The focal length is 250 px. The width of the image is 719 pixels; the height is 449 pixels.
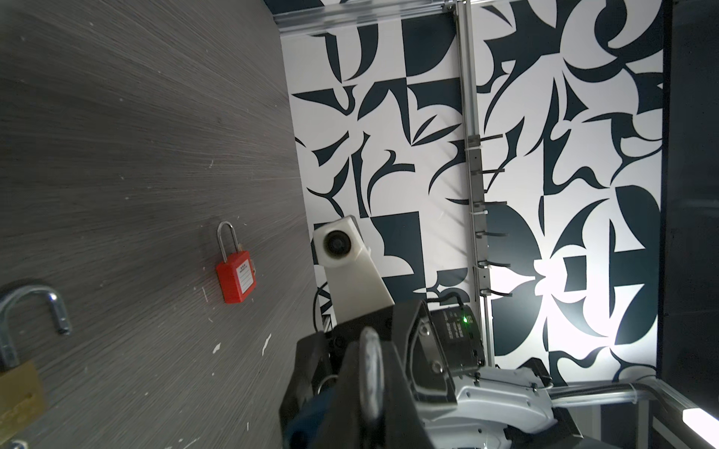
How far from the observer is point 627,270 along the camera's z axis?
0.68 m

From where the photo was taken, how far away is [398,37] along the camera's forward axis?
63.5 centimetres

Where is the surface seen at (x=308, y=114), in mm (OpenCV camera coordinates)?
(-160, -249, 666)

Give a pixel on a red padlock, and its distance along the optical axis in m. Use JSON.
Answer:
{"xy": [236, 277], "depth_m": 0.284}

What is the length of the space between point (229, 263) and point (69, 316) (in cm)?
13.3

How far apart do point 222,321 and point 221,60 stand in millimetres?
310

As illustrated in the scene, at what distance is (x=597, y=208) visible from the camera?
66.7 centimetres

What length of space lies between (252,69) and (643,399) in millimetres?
1236

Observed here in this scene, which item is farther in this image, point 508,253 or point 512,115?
point 508,253

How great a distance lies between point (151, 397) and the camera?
0.634ft

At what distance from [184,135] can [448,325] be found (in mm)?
321

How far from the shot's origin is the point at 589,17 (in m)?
0.61

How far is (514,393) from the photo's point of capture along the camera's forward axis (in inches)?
12.32

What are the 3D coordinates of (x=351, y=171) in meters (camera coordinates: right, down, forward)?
(-0.046, -0.111, 0.681)

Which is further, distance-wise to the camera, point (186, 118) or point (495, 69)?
point (495, 69)

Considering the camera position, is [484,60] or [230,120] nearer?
[230,120]

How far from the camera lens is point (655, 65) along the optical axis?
0.62m

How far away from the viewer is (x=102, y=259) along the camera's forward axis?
0.556 ft
